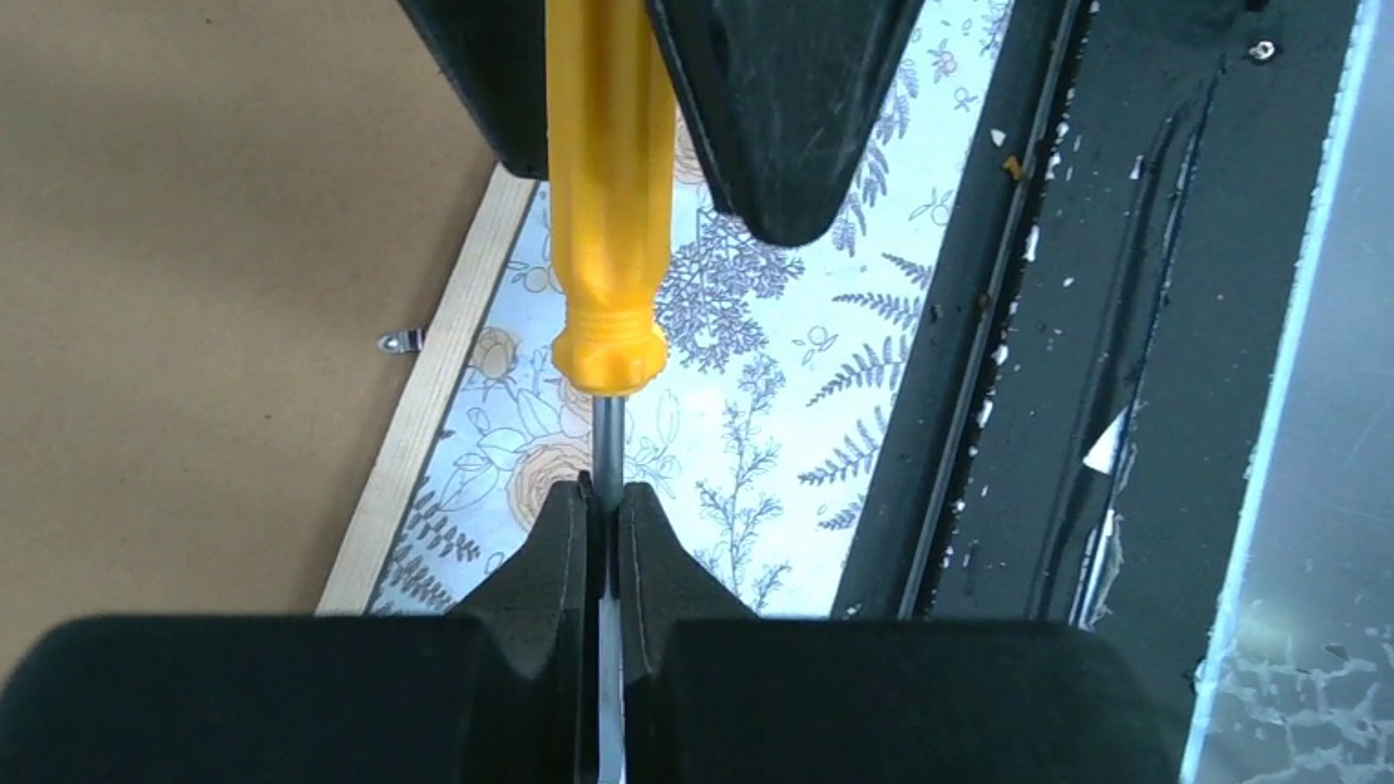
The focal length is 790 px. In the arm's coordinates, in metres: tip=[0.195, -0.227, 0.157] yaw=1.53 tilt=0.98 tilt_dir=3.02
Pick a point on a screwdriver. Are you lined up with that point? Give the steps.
Screwdriver: pixel (605, 74)
Going straight down, the gripper lands at: (568, 482)
Gap right in the image ≈ -0.007 m, ignoring height (the point only appears right of the landing spot because of the viewpoint)
Gap up in the image ≈ 0.053 m
Image right, in the arm's axes = (cos(yaw), sin(yaw)) = (cos(1.53), sin(1.53)) = (0.041, 0.999)
Image up, in the arm's axes = (-sin(yaw), cos(yaw)) = (-0.999, 0.041)
Move = gap right * image right + gap up * image up = -0.007 * (0.041, 0.999) + 0.053 * (-0.999, 0.041) = (-0.053, -0.005) m
Goal = tip + move = (0.195, -0.227) + (-0.053, -0.005) = (0.142, -0.232) m
Length of the move = sqrt((-0.053)^2 + (-0.005)^2) = 0.053 m
Lined up (within 0.02 m)? 0.053 >= 0.02, so no
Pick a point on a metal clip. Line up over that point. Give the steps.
Metal clip: pixel (401, 342)
Going straight down, the gripper lands at: (568, 482)
Gap right in the image ≈ -0.060 m
Gap up in the image ≈ 0.049 m
Image right, in the arm's axes = (cos(yaw), sin(yaw)) = (cos(1.53), sin(1.53)) = (0.041, 0.999)
Image up, in the arm's axes = (-sin(yaw), cos(yaw)) = (-0.999, 0.041)
Move = gap right * image right + gap up * image up = -0.060 * (0.041, 0.999) + 0.049 * (-0.999, 0.041) = (-0.051, -0.058) m
Goal = tip + move = (0.195, -0.227) + (-0.051, -0.058) = (0.144, -0.285) m
Length of the move = sqrt((-0.051)^2 + (-0.058)^2) = 0.077 m
Lined up to begin with (within 0.02 m)? 0.077 >= 0.02, so no
